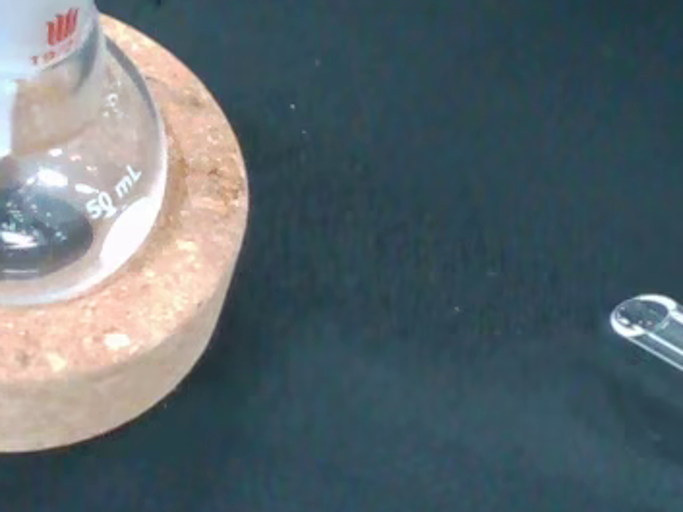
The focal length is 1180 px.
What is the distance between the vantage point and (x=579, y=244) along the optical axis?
0.850 ft

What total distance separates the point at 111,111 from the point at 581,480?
0.372 feet

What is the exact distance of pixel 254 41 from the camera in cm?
26.7

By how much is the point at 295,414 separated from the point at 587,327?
6.8 cm

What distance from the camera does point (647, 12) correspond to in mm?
306

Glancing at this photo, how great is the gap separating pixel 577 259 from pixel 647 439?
43 mm

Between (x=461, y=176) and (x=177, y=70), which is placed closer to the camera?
(x=177, y=70)

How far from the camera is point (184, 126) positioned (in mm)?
211

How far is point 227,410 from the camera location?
0.714 ft

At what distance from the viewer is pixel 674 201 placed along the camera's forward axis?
0.896 feet

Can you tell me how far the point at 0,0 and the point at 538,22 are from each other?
6.69 inches

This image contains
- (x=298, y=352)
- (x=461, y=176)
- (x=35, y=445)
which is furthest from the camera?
(x=461, y=176)

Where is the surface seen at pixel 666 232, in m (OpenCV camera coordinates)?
(0.074, -0.005, 0.268)

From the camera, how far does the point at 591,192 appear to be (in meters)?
0.27

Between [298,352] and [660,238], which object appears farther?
[660,238]

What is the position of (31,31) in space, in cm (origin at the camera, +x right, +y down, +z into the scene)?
(-4.1, -3.0, 16.0)

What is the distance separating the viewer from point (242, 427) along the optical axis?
21.6cm
